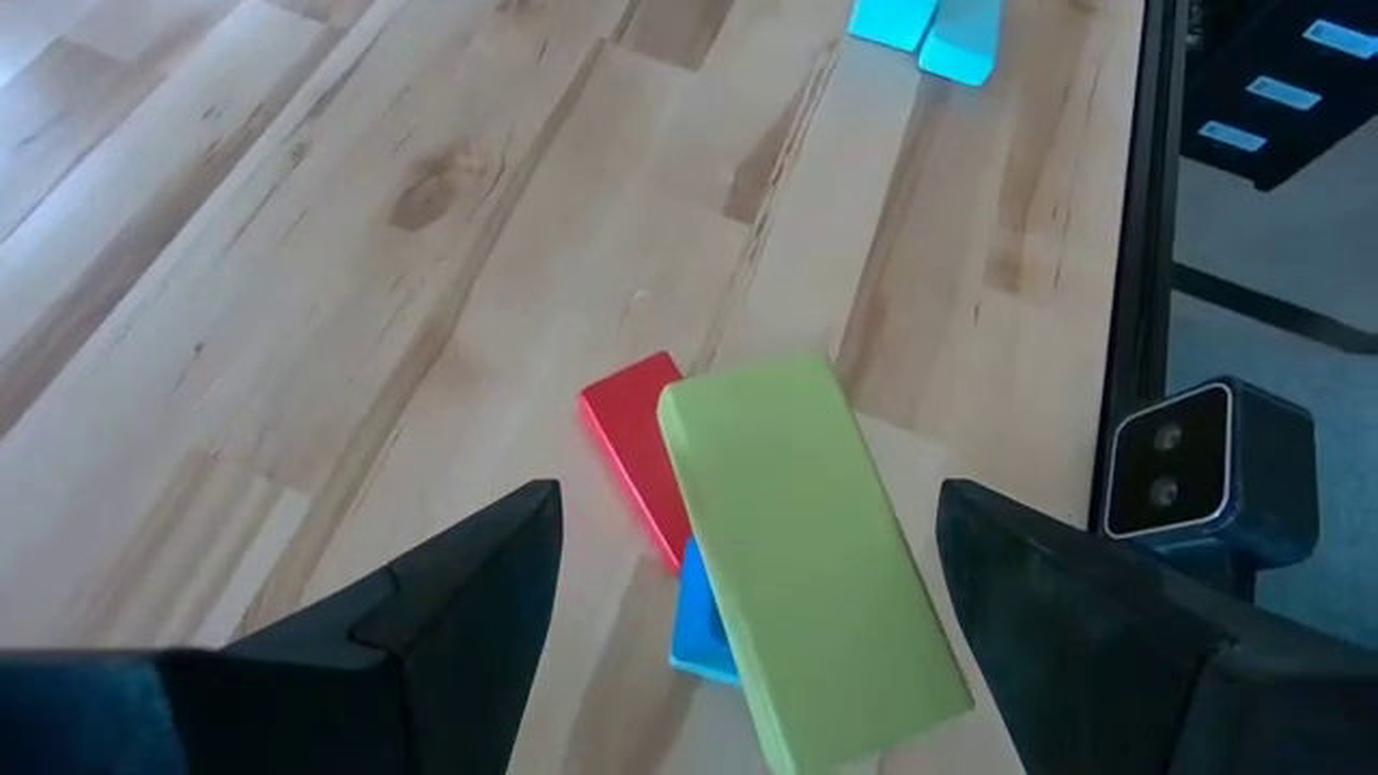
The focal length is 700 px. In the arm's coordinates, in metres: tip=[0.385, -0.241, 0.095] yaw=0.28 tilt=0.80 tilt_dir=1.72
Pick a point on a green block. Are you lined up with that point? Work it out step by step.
Green block: pixel (849, 670)
Spot straight below the gripper: (758, 514)
Gap right in the image ≈ 0.012 m
Gap up in the image ≈ -0.023 m
Image right, in the arm's axes = (cos(yaw), sin(yaw)) = (cos(0.28), sin(0.28)) = (0.961, 0.276)
Image up, in the arm's axes = (-sin(yaw), cos(yaw)) = (-0.276, 0.961)
Move = gap right · image right + gap up · image up = 0.012 · (0.961, 0.276) + (-0.023) · (-0.276, 0.961) = (0.018, -0.019) m
Goal = tip + move = (0.385, -0.241) + (0.018, -0.019) = (0.403, -0.260) m
Length of the move = √(0.018² + (-0.019)²) = 0.026 m
Lined up (within 0.02 m)? 0.026 ≥ 0.02, so no
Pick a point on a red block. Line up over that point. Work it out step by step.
Red block: pixel (619, 399)
Spot straight below the gripper: (758, 514)
Gap right in the image ≈ -0.022 m
Gap up in the image ≈ 0.058 m
Image right, in the arm's axes = (cos(yaw), sin(yaw)) = (cos(0.28), sin(0.28)) = (0.961, 0.276)
Image up, in the arm's axes = (-sin(yaw), cos(yaw)) = (-0.276, 0.961)
Move = gap right · image right + gap up · image up = -0.022 · (0.961, 0.276) + 0.058 · (-0.276, 0.961) = (-0.037, 0.050) m
Goal = tip + move = (0.385, -0.241) + (-0.037, 0.050) = (0.348, -0.191) m
Length of the move = √((-0.037)² + 0.050²) = 0.062 m
Lined up to begin with (within 0.02 m)? 0.062 ≥ 0.02, so no
